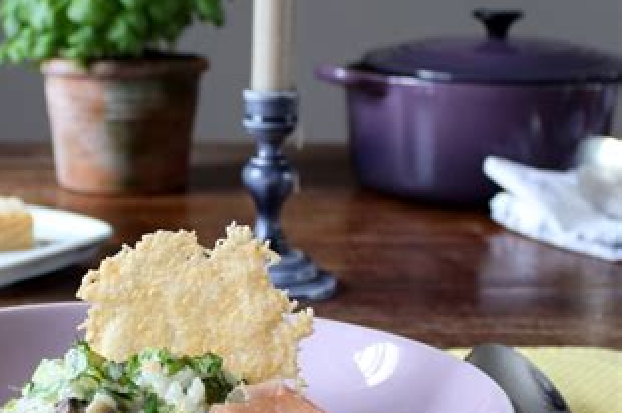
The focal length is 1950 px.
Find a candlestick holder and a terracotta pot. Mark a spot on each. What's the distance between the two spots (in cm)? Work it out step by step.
Candlestick holder: pixel (277, 191), depth ~ 114.4 cm
Terracotta pot: pixel (123, 123), depth ~ 139.3 cm
Gap across the image ~ 10.7 cm
Depth gap = 139.3 - 114.4 = 24.9 cm
Distance = sqrt(gap across the image**2 + depth gap**2) = sqrt(10.7**2 + 24.9**2) = 27.1 cm
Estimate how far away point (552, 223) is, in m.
1.262
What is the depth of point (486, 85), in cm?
134.4
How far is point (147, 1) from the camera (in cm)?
135.8
